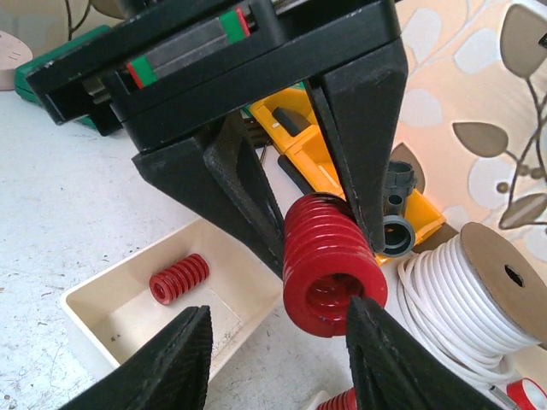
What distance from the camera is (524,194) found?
0.490 m

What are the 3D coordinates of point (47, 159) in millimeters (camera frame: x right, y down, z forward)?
(-247, -49, 363)

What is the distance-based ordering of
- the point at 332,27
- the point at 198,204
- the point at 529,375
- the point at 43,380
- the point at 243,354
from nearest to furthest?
the point at 332,27 → the point at 198,204 → the point at 43,380 → the point at 243,354 → the point at 529,375

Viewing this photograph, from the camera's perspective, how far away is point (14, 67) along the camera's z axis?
40.1cm

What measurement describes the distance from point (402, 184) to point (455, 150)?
0.478 ft

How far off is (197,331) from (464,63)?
23.43 inches

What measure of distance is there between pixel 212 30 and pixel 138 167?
4.1 centimetres

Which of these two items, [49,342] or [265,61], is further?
[49,342]

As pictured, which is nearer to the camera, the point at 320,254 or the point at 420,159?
the point at 320,254

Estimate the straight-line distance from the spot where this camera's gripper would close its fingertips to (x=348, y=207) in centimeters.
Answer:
4.7

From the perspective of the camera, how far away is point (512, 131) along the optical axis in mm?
489

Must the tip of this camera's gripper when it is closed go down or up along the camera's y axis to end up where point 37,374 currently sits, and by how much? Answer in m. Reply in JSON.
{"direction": "down", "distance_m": 0.090}

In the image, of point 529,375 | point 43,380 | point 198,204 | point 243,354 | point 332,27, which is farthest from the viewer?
point 529,375

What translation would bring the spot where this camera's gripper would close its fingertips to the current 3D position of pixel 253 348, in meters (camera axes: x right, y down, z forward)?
(-0.018, 0.110, 0.233)

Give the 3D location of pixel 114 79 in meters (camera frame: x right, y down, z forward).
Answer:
(-0.037, -0.029, 0.078)

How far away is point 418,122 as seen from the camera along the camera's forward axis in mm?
576

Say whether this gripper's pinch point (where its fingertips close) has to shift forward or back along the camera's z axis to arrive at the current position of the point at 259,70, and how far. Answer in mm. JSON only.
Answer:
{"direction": "back", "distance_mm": 18}

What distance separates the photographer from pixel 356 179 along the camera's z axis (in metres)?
0.098

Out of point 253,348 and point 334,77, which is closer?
point 334,77

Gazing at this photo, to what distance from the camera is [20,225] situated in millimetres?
301

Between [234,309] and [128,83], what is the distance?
30.0 cm

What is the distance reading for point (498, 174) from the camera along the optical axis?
0.509 meters

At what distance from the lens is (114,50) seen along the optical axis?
76mm

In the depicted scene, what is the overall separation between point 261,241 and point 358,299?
0.037m

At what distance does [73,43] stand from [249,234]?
1.740ft

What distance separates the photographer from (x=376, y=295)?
9.3 centimetres

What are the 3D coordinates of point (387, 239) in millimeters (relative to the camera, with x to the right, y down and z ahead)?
(167, 51, 474)
